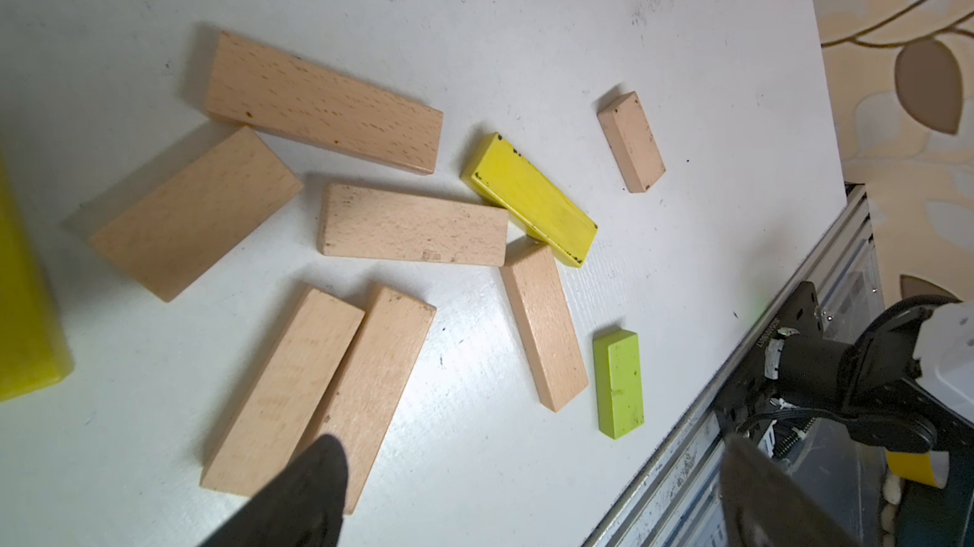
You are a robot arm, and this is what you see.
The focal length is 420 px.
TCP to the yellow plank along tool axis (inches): 5.9
